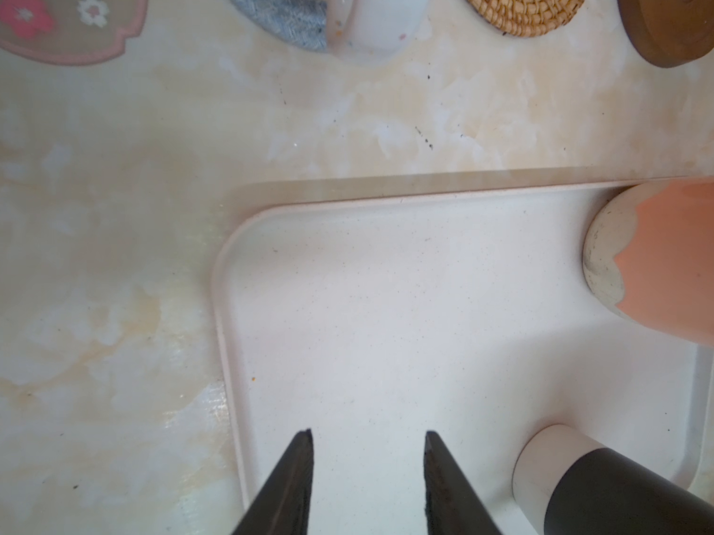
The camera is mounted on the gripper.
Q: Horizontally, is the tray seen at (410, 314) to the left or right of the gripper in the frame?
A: right
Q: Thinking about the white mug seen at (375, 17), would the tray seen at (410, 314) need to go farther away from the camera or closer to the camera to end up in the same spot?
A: closer
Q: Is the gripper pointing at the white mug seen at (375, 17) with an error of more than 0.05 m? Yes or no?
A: yes
